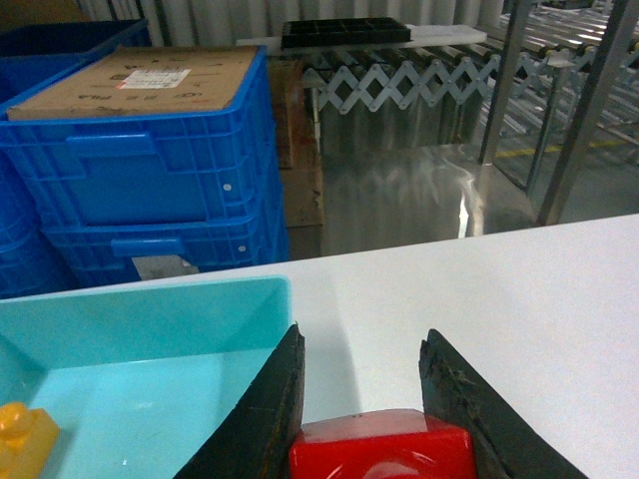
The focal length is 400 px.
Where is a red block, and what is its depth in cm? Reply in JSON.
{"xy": [393, 443], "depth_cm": 6.8}
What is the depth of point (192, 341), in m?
0.436
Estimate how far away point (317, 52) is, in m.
1.439
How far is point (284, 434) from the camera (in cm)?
7.4
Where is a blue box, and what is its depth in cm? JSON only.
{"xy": [138, 369], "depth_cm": 43.6}
